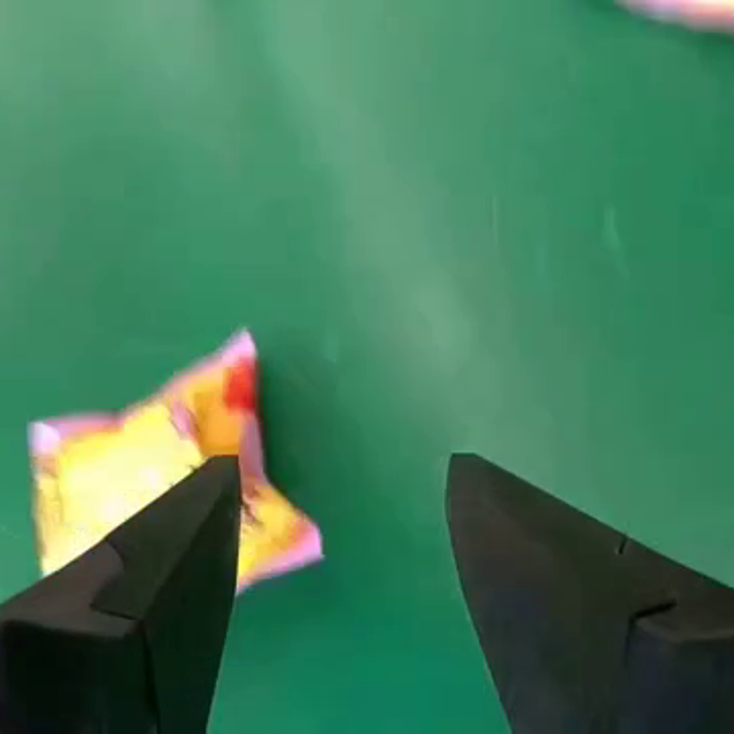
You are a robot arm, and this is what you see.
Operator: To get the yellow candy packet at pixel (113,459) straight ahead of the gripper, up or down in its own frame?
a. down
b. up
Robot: a
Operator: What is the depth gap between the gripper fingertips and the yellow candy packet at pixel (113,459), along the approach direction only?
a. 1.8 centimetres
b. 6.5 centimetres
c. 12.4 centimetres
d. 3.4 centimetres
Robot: b
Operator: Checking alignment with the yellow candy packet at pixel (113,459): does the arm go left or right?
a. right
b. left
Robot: b
